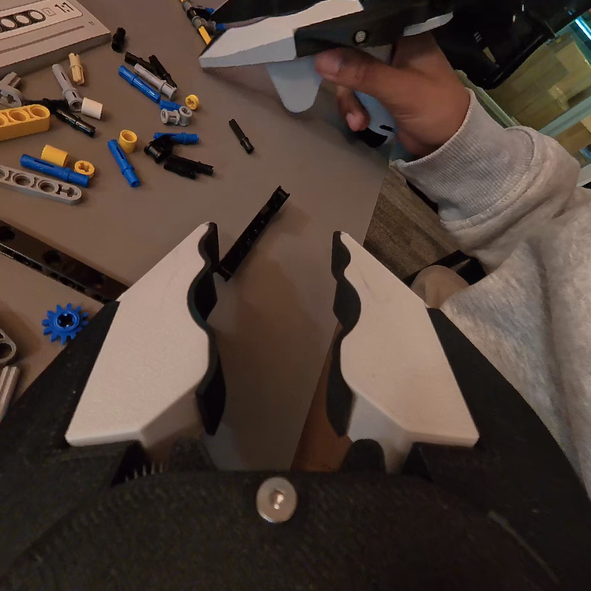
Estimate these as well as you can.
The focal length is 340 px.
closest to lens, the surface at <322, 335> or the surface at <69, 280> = surface at <69, 280>
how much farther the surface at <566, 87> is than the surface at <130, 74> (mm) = 3278
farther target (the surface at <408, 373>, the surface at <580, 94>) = surface at <580, 94>
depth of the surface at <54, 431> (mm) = 64
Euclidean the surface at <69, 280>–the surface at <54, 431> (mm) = 80
